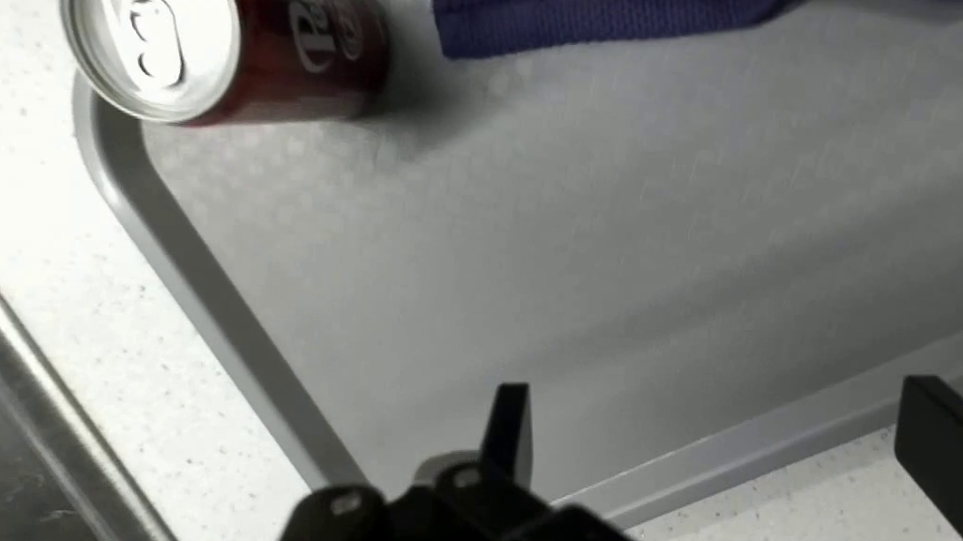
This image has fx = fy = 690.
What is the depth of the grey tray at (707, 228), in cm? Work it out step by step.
Real span ≈ 21.5 cm
Edge pixels: (627, 43), (627, 522)
Span in pixels = 522 - 43 = 479 px
Distance from the camera = focal length × real span / span in pixels = 690 × 21.5 / 479 = 31.0 cm
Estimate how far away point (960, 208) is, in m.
0.279
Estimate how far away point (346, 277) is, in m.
0.320
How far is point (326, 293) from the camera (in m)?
0.324
